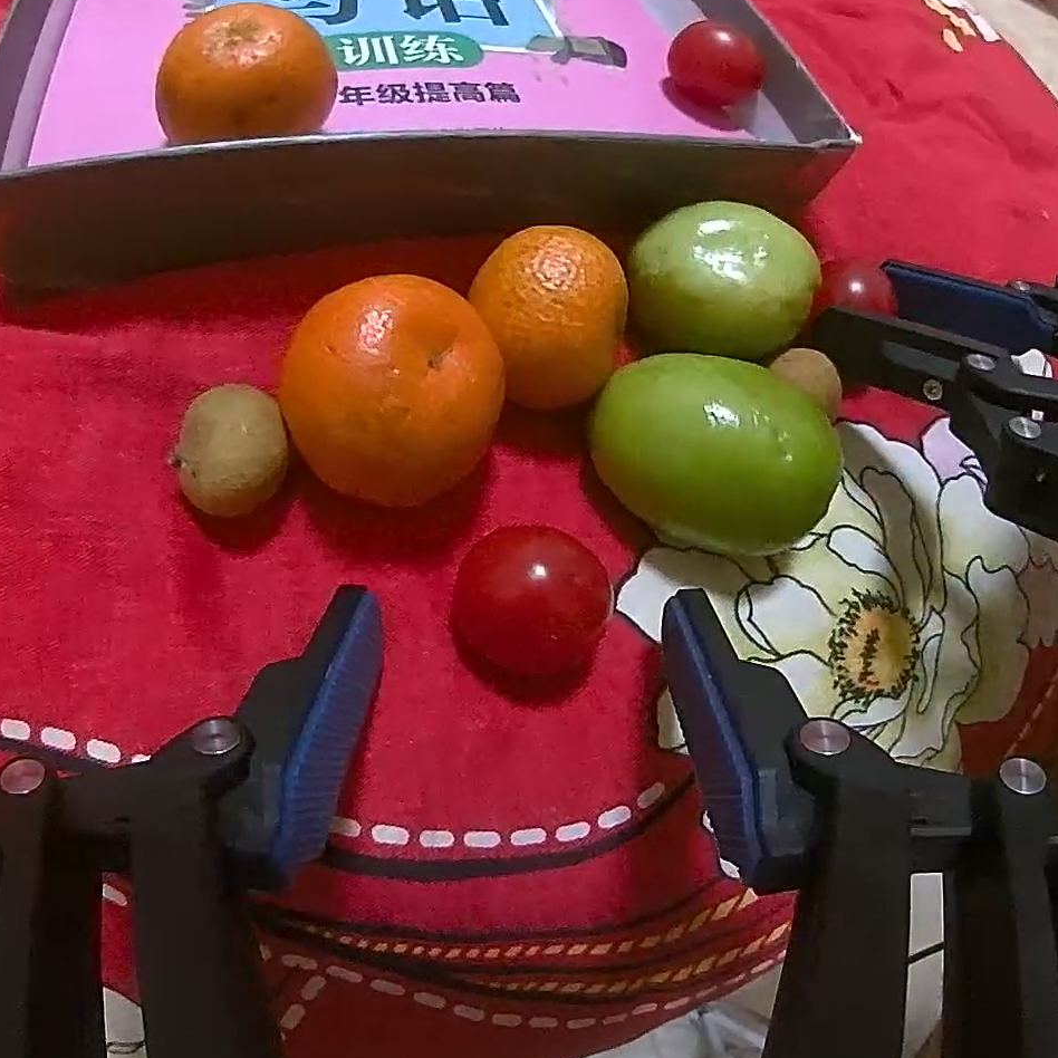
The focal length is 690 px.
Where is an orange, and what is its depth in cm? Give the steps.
Position in the image: (390, 394)
Endpoints: (354, 497), (427, 279)
Apparent size = √((427 - 354)² + (497 - 279)²) = 230 px
Physical size ≈ 4.0 cm
Depth = focal length × physical size / apparent size = 690 × 4.0 / 230 = 12.0 cm
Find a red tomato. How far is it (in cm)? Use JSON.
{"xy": [712, 61], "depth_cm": 19.0}
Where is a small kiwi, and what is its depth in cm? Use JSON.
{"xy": [229, 454], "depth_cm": 11.2}
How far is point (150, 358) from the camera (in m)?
0.124
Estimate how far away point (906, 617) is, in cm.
15.3
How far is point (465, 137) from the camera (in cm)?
12.7
